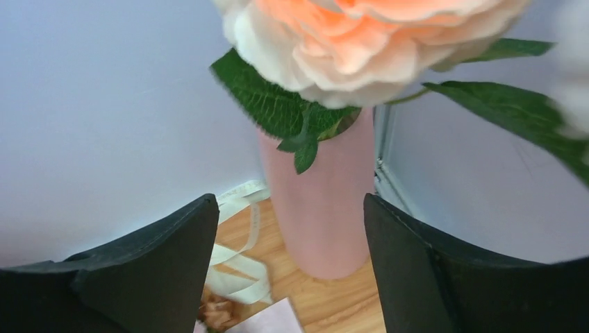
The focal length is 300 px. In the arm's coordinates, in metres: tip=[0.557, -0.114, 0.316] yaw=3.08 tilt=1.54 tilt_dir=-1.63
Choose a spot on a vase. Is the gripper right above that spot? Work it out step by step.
Vase: pixel (317, 197)
Going straight down, the gripper lands at: (318, 321)
Error right in the picture ≈ 0.016 m
Error up in the picture ≈ 0.057 m
Picture right, in the arm's axes = (cos(yaw), sin(yaw)) = (cos(3.08), sin(3.08)) = (-0.998, 0.062)
Picture up, in the arm's axes = (-sin(yaw), cos(yaw)) = (-0.062, -0.998)
Move = error right · picture right + error up · picture up = 0.016 · (-0.998, 0.062) + 0.057 · (-0.062, -0.998) = (-0.020, -0.056) m
Target = tip + move = (0.557, -0.114) + (-0.020, -0.056) = (0.537, -0.170) m
Length of the move = √((-0.020)² + (-0.056)²) = 0.059 m
Lined up (within 0.02 m)? 0.059 ≥ 0.02, so no
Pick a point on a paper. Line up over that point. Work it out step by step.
Paper: pixel (275, 319)
Going straight down, the gripper lands at: (318, 321)
Error right in the picture ≈ -0.055 m
Error up in the picture ≈ 0.003 m
Picture right, in the arm's axes = (cos(yaw), sin(yaw)) = (cos(3.08), sin(3.08)) = (-0.998, 0.062)
Picture up, in the arm's axes = (-sin(yaw), cos(yaw)) = (-0.062, -0.998)
Move = error right · picture right + error up · picture up = -0.055 · (-0.998, 0.062) + 0.003 · (-0.062, -0.998) = (0.055, -0.006) m
Target = tip + move = (0.557, -0.114) + (0.055, -0.006) = (0.612, -0.120) m
Length of the move = √(0.055² + (-0.006)²) = 0.055 m
Lined up to begin with (within 0.02 m)? 0.055 ≥ 0.02, so no
